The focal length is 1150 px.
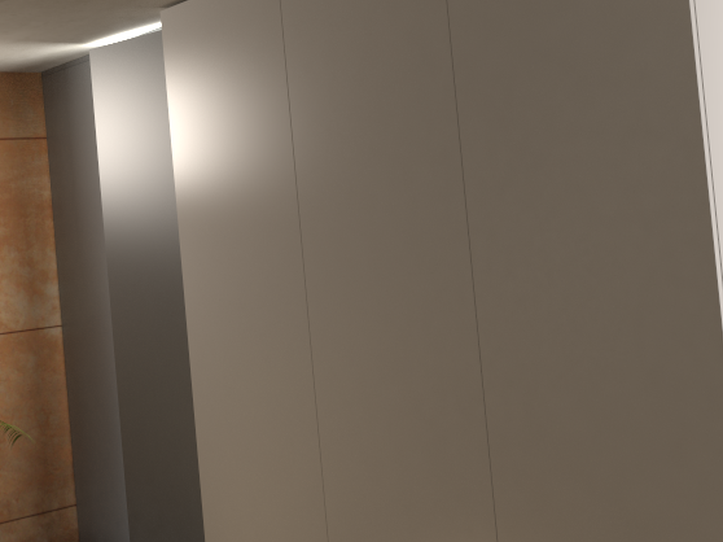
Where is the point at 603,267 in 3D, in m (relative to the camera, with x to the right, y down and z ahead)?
(0.62, -0.01, 2.96)

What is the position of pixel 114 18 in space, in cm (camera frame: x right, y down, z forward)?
(-102, -104, 465)

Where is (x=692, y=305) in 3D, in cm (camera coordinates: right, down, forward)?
(79, 8, 278)

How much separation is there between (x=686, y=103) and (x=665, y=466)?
0.89m

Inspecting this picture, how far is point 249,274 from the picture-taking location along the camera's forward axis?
4195mm

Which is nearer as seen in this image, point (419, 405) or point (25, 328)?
point (419, 405)

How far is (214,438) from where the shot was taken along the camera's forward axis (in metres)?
4.48

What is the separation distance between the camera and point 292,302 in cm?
401

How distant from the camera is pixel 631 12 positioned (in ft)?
9.23

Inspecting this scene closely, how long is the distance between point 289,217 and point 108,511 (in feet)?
7.88

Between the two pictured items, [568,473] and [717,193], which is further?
[568,473]

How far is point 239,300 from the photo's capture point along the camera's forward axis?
4260mm

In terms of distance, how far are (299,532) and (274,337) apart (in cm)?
68

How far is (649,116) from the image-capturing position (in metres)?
2.81

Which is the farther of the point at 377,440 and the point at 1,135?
the point at 1,135

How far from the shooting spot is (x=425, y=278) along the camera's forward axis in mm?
3479

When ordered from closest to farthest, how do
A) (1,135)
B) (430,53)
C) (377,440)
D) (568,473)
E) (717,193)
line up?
(717,193) < (568,473) < (430,53) < (377,440) < (1,135)

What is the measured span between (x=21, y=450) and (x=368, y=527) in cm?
262

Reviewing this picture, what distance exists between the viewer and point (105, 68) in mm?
5102

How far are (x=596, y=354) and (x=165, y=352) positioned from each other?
97.0 inches

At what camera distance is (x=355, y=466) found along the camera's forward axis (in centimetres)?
382

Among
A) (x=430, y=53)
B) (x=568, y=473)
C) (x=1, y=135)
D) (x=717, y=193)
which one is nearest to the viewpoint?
(x=717, y=193)

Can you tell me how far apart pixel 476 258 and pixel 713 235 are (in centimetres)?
78
